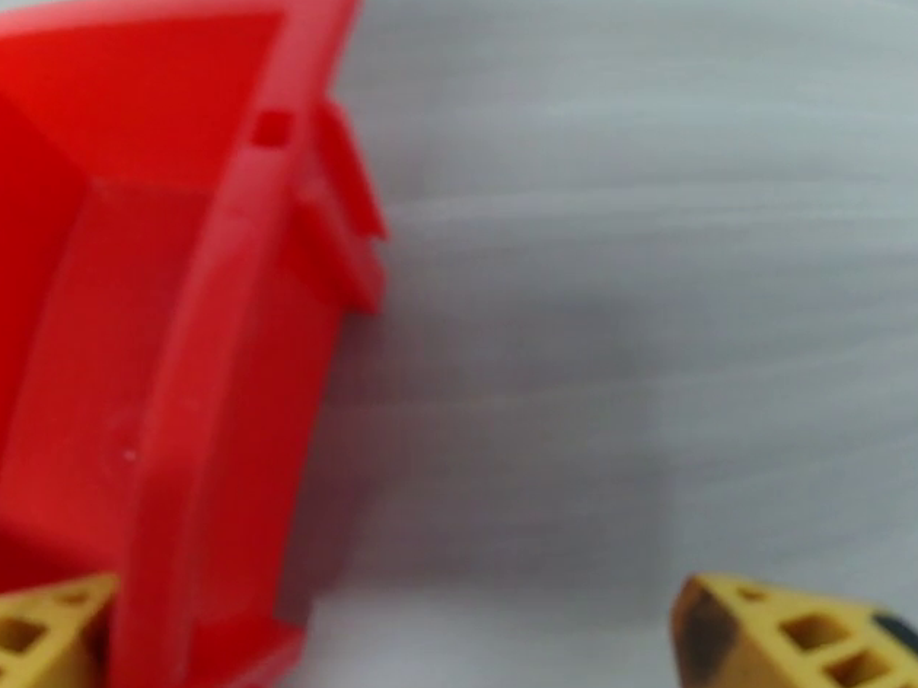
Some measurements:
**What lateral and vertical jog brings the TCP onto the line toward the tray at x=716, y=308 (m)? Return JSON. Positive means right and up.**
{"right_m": 0.076, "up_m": 0.020}

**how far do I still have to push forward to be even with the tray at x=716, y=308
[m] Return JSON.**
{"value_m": 0.074}

